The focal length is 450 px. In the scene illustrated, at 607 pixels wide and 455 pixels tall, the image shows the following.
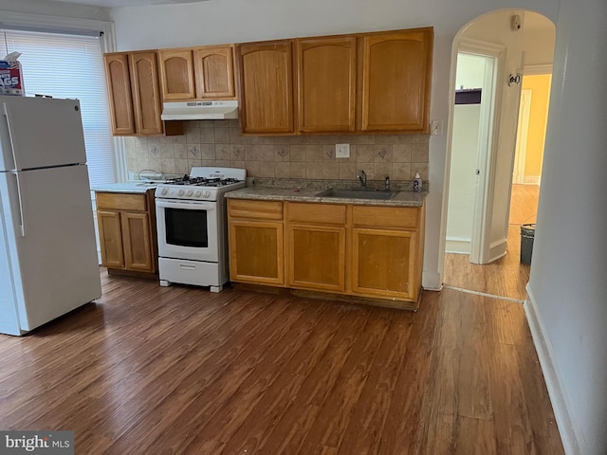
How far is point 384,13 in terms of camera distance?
3689mm

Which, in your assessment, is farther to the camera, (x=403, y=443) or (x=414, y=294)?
(x=414, y=294)

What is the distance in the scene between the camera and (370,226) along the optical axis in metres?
3.51

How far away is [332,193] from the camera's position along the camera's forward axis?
13.2ft

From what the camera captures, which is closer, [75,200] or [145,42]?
[75,200]

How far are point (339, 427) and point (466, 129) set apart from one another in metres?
3.62

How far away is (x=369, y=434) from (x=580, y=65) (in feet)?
7.31

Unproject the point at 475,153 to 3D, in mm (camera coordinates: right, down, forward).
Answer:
(1837, -795, 4766)

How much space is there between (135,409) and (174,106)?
279 centimetres

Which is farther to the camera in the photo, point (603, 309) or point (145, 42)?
point (145, 42)

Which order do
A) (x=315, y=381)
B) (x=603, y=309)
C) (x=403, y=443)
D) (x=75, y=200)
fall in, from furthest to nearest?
1. (x=75, y=200)
2. (x=315, y=381)
3. (x=403, y=443)
4. (x=603, y=309)

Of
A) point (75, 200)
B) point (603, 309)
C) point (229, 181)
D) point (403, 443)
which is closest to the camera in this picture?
point (603, 309)

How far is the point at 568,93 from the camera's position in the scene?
2.65 meters

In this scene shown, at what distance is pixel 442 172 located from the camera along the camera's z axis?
12.4 ft

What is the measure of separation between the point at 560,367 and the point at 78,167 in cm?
351

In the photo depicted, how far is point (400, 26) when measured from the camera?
3.66 metres

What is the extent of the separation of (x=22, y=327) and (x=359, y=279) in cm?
252

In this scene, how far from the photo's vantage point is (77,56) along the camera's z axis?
14.8 feet

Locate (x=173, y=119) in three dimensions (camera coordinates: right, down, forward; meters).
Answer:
(-1.21, -1.00, 4.14)

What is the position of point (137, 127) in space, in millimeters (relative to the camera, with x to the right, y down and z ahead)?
(-1621, -980, 4375)

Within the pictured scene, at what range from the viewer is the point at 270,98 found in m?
3.86

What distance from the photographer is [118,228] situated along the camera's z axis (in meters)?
4.34

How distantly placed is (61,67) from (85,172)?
5.23ft
